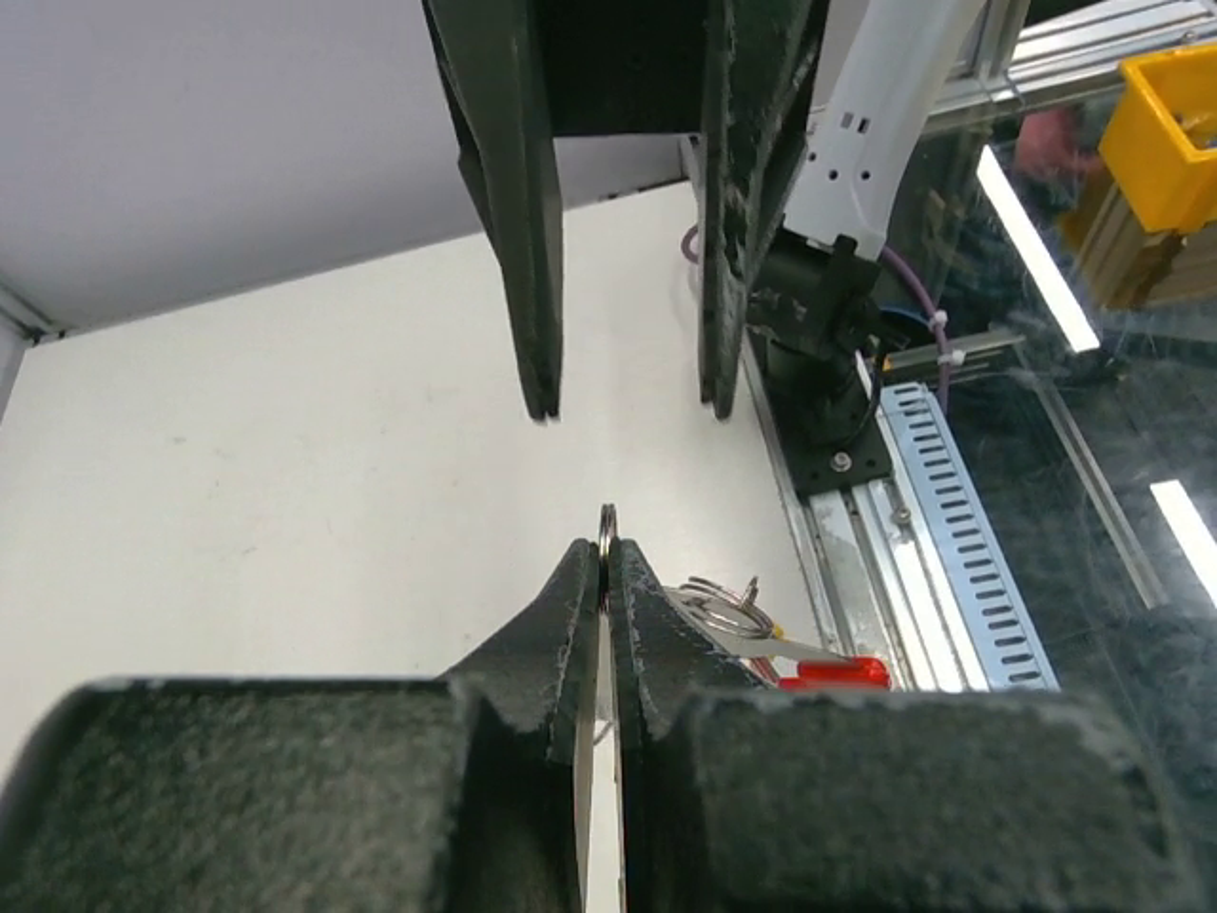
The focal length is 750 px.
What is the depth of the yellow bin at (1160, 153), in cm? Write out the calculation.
True size ~ 13.1 cm
Edge pixels: (1158, 54), (1158, 231)
Size in the image = 231 - 54 = 177 px
Depth = focal length * true size / size in the image = 750 * 13.1 / 177 = 55.5 cm
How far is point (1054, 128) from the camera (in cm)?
65.1
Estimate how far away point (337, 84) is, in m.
0.62
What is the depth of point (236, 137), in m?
0.65
